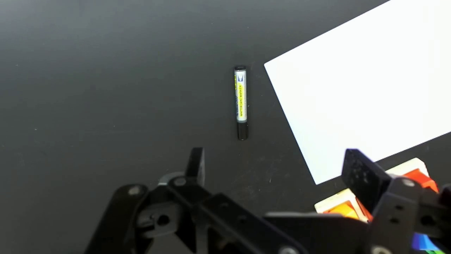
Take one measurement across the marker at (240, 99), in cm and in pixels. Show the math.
True span ≈ 13.3 cm
Edges: (239, 65), (242, 140)
Apparent span = sqrt((242 - 239)^2 + (140 - 65)^2) = 75 px
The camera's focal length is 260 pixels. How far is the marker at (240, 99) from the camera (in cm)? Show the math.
Distance = focal length * true span / apparent span = 260 * 13.3 / 75 = 46.1 cm
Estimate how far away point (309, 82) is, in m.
0.429
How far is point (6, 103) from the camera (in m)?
0.438
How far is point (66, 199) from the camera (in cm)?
51.5
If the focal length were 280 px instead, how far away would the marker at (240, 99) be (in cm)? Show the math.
Distance = focal length * true span / apparent span = 280 * 13.3 / 75 = 49.7 cm
